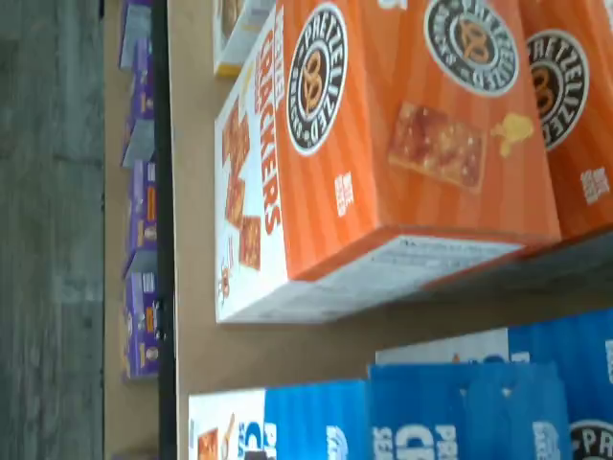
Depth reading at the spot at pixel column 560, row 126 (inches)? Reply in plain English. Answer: Somewhere near 10.2 in.
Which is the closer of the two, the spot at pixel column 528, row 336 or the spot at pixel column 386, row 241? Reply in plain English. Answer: the spot at pixel column 386, row 241
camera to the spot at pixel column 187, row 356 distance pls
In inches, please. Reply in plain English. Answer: I'd estimate 13.6 in.
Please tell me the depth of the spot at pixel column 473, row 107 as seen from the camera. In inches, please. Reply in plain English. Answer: That's 7.7 in.
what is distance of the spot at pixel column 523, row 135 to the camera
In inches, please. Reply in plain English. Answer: 7.9 in or so.
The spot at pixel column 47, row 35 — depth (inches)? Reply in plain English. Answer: It's about 44.4 in away.
